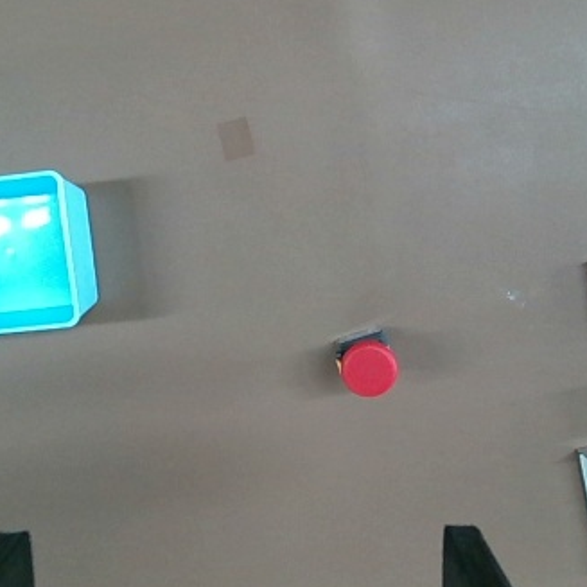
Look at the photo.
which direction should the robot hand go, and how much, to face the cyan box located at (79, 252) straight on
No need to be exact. I'd say 14 cm left and 5 cm up.
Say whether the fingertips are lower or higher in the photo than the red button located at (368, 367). The fingertips are lower in the photo.
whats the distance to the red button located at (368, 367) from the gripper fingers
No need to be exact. Around 32 cm, I'd say.
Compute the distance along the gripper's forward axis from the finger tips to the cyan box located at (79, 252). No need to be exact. 35 cm from the fingertips.
